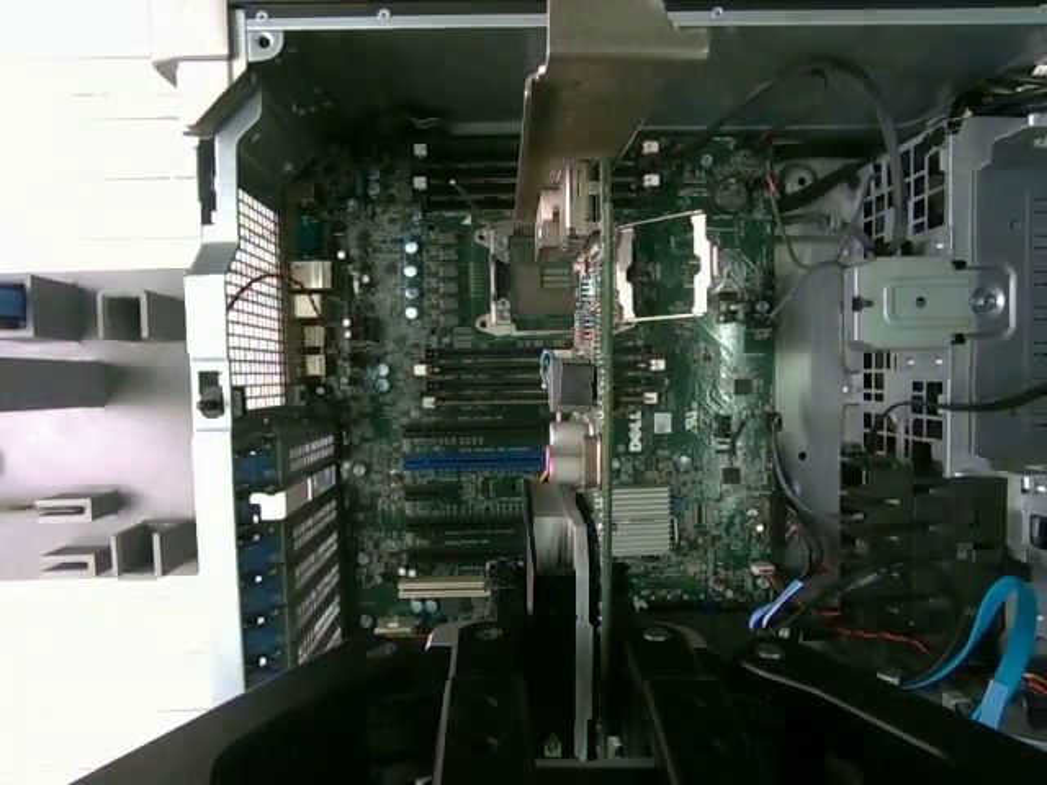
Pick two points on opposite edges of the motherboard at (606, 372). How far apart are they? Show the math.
Physical size ≈ 29.2 cm
Edge pixels: (323, 393), (772, 360)
Size in pixels = √((772 − 323)² + (393 − 360)²) = 450 px
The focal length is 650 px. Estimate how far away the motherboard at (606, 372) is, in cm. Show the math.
Distance from the camera = focal length × physical size / size in pixels = 650 × 29.2 / 450 = 42.2 cm
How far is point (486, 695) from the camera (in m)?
0.086
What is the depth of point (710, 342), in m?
0.419
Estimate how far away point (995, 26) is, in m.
0.280
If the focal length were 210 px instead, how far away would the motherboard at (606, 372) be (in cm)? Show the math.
Distance from the camera = focal length × physical size / size in pixels = 210 × 29.2 / 450 = 13.6 cm
